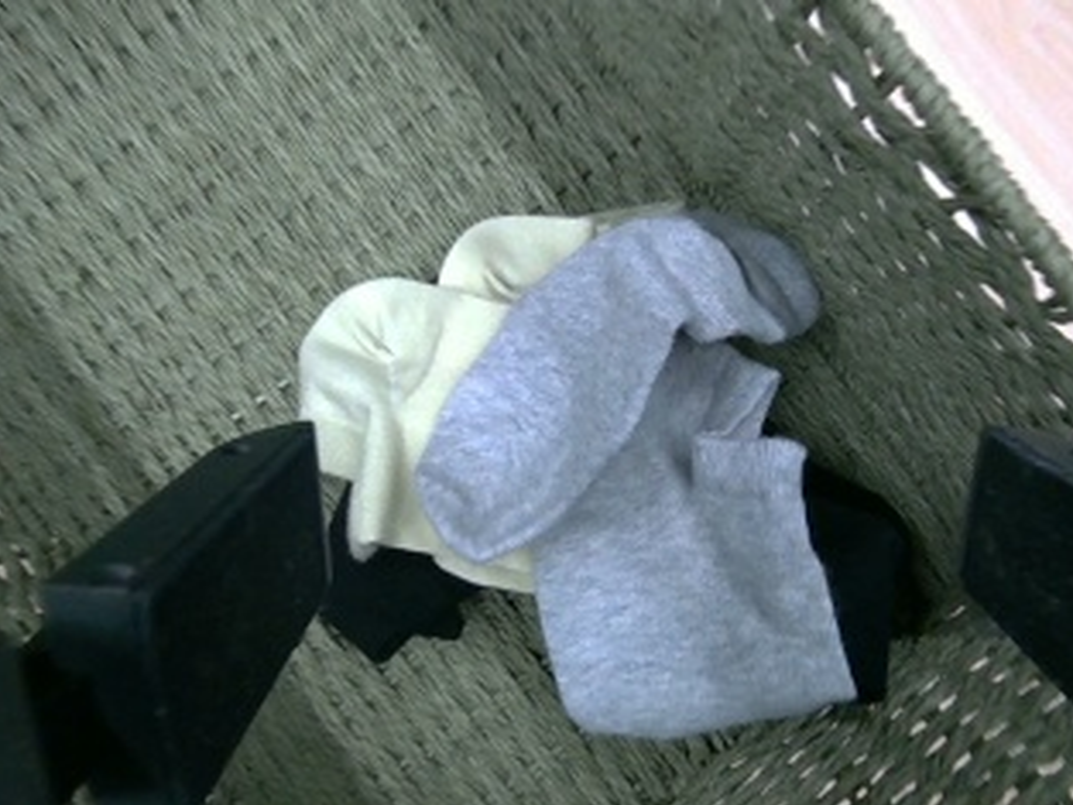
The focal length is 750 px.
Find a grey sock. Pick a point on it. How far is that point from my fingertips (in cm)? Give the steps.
Where the fingertips would meet: at (637, 454), depth ≈ 11.2 cm
Grey sock: at (546, 402), depth ≈ 20.3 cm
Ahead = object depth − fingertip depth = 20.3 − 11.2 = 9.1 cm
Right of the fingertips ≈ -1.7 cm
Down from the fingertips ≈ -0.9 cm
Total distance = √(ahead² + right² + down²) = √(9.1² + (-1.7)² + (-0.9)²) = 9.3 cm
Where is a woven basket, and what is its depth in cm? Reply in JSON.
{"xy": [149, 169], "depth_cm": 25.5}
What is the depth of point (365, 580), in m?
0.22
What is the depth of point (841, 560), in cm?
20.2
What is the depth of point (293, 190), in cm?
25.5
